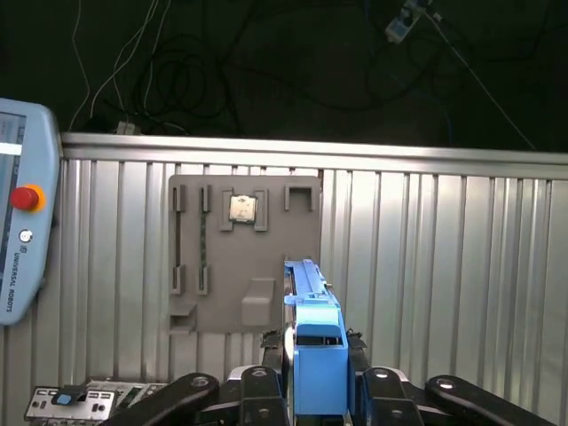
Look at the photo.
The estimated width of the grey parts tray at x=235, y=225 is 0.200 meters.
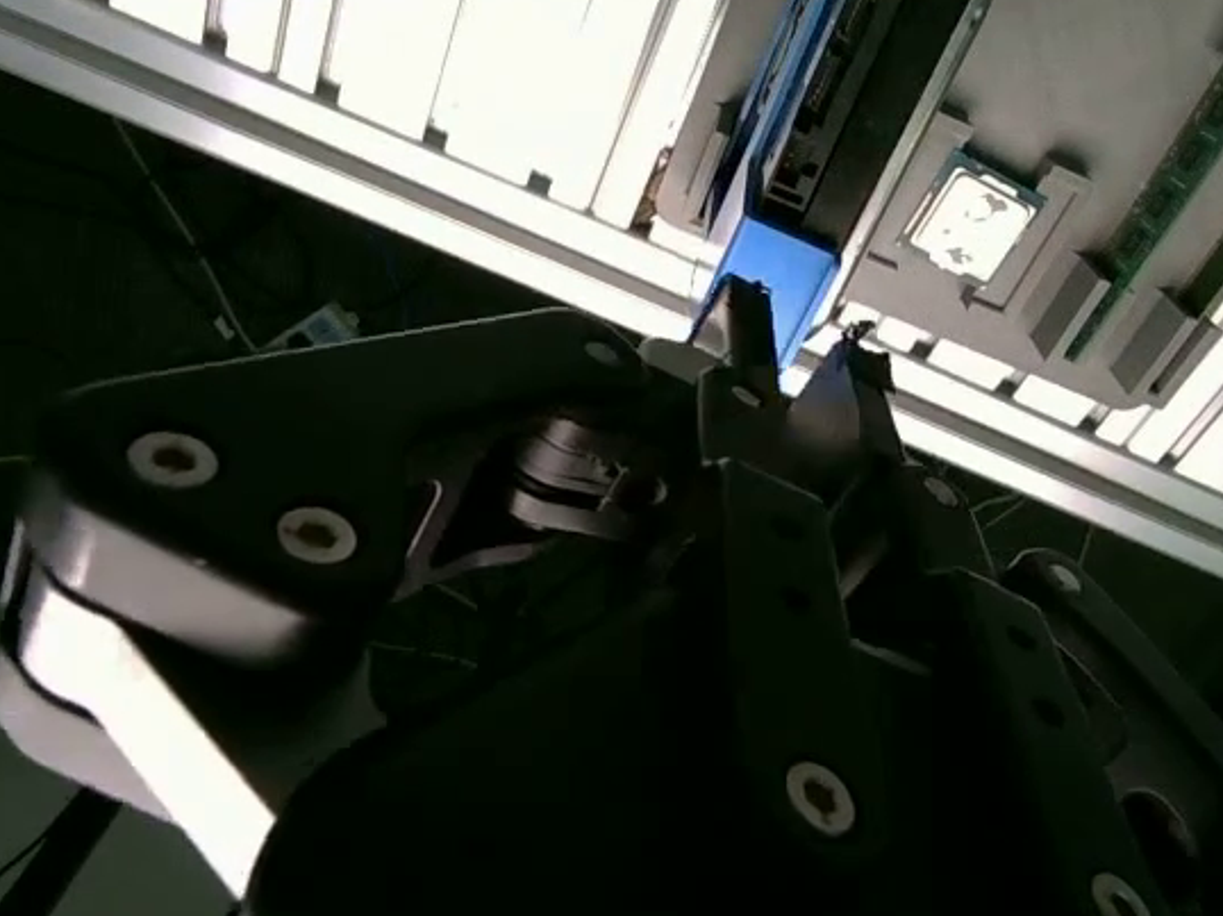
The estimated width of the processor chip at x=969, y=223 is 0.034 meters.
